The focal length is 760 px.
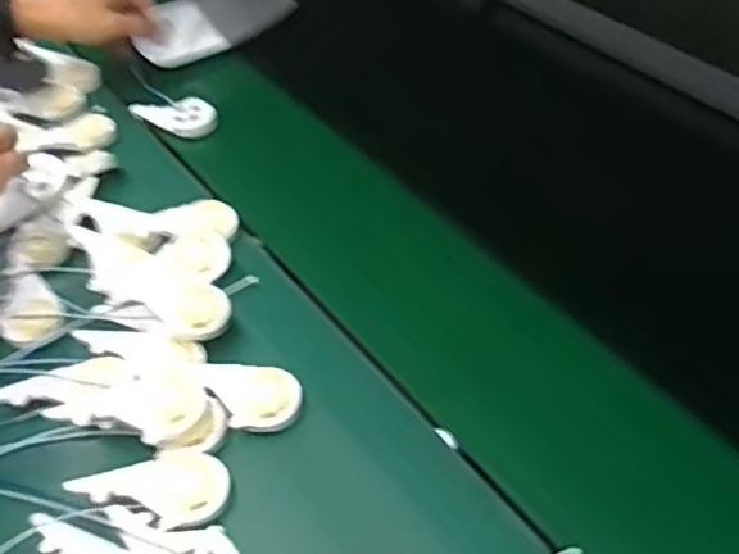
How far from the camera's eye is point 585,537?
727mm

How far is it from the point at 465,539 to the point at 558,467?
345 mm

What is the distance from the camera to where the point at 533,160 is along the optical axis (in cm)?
80.7

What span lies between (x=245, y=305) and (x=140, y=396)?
11.0 cm

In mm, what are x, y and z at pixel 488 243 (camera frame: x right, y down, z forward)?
(128, -37, 816)

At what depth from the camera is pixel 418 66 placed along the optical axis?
0.792 m

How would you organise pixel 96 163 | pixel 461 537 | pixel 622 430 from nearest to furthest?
pixel 461 537 → pixel 96 163 → pixel 622 430

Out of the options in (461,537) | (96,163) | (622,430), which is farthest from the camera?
(622,430)

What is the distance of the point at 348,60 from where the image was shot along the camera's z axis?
2.600ft

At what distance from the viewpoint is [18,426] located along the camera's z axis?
52.0 cm

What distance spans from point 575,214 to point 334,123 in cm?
27.3

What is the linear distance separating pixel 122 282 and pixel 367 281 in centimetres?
29.5

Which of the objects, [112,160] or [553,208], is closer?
[112,160]

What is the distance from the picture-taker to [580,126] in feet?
2.600

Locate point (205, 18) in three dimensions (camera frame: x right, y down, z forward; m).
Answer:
(-0.172, -0.271, 0.794)

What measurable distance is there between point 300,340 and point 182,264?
11.5cm

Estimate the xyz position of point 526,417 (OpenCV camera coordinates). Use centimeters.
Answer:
(16.2, 14.5, 78.2)

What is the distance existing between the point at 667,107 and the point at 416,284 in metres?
0.313

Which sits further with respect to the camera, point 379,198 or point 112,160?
point 379,198

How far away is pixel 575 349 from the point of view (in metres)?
0.789

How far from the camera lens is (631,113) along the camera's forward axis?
0.780 metres

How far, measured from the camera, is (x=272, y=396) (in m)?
0.505

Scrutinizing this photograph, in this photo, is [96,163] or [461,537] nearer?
[461,537]
